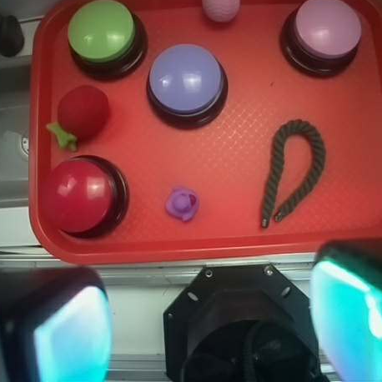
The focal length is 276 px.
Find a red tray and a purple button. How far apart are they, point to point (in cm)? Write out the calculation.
Red tray: at (228, 232), depth ≈ 28.8 cm
Purple button: at (187, 83), depth ≈ 26.2 cm
Gap in the image plane ≈ 15.2 cm
Depth gap = 28.8 − 26.2 = 2.6 cm
Distance = √(gap in the image plane² + depth gap²) = √(15.2² + 2.6²) = 15.4 cm
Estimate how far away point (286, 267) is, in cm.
28.1
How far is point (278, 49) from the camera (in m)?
0.306
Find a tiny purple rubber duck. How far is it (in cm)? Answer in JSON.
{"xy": [182, 203], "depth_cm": 26.8}
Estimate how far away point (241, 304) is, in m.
0.234
